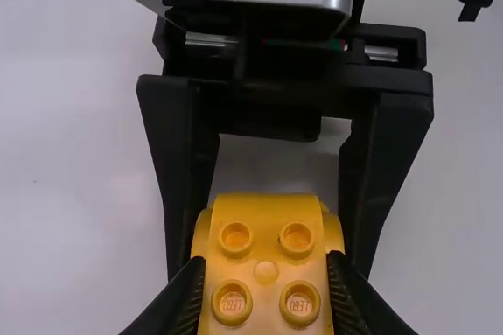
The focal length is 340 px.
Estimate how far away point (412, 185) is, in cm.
17.1
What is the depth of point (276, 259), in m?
0.088
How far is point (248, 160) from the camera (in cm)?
18.0
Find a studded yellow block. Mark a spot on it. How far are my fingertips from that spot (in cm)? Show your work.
Where the fingertips would meet: at (266, 273), depth ≈ 9.5 cm
Studded yellow block: at (263, 244), depth ≈ 9.0 cm
Forward = object depth - fingertip depth = 9.0 - 9.5 = -0.5 cm
Right of the fingertips ≈ -0.1 cm
Down from the fingertips ≈ -0.9 cm
Distance = √(forward² + right² + down²) = √((-0.5)² + (-0.1)² + (-0.9)²) = 1.0 cm
